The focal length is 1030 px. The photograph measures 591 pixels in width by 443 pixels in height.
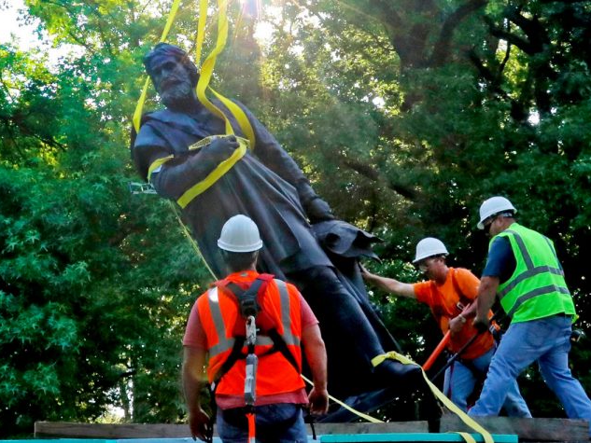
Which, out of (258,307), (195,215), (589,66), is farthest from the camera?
(589,66)

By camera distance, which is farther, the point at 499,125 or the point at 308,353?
the point at 499,125

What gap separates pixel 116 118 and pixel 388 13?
522 cm

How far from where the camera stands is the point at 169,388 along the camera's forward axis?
16.8 m

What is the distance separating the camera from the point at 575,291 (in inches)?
662

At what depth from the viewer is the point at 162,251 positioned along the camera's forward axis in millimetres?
16515

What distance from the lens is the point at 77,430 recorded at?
235 inches

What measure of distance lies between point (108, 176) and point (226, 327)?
1281 centimetres

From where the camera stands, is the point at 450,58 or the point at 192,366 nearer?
the point at 192,366

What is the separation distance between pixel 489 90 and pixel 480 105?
120 centimetres

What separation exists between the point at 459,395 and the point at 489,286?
1.37 metres

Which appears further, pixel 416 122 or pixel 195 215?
pixel 416 122

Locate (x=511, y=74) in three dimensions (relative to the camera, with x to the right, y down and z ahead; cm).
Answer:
(427, -292, 2035)

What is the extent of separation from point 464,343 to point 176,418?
10.4m

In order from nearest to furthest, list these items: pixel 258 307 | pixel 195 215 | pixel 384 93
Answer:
pixel 258 307 → pixel 195 215 → pixel 384 93

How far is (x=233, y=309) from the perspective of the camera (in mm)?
3932

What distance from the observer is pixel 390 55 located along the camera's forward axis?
19687mm

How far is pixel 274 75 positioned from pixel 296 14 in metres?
1.43

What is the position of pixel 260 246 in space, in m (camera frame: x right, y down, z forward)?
(-0.15, 0.10, 4.19)

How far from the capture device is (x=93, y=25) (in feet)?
71.5

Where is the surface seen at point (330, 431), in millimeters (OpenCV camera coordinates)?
(191, 1165, 5693)

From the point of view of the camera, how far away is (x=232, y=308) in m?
3.93

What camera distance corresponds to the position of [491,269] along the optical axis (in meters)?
6.71
